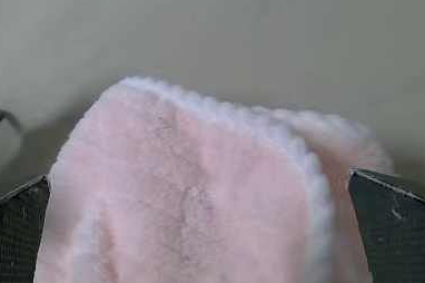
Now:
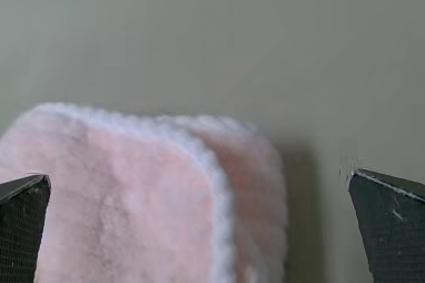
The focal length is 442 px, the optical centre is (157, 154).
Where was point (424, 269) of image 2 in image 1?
on the gripper
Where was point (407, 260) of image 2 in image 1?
on the gripper
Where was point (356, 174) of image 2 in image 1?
on the gripper
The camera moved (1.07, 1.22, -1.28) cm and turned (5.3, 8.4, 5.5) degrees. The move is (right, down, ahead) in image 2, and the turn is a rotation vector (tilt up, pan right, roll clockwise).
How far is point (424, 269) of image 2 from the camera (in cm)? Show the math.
Same point in image 1: it moves with the camera, so can't triangulate
Depth by eye ≈ 7.3 cm
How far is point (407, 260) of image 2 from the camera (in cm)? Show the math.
Same point in image 1: it moves with the camera, so can't triangulate
Depth by eye ≈ 7.8 cm
